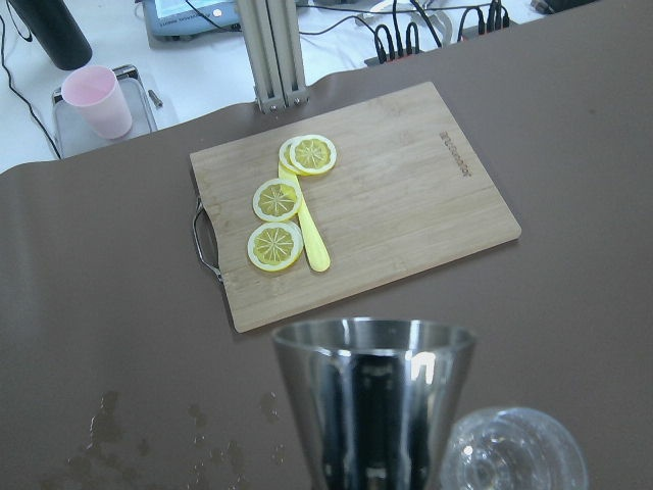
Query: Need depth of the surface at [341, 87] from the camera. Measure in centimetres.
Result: 65.0 cm.
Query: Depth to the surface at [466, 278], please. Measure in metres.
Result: 0.518 m.
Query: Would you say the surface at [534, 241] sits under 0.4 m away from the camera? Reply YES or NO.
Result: NO.
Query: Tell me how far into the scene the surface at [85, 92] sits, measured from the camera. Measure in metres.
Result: 0.662 m.
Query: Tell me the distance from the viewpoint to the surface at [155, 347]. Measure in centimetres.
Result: 50.0 cm.
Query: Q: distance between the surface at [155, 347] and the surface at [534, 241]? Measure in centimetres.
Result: 43.0 cm.
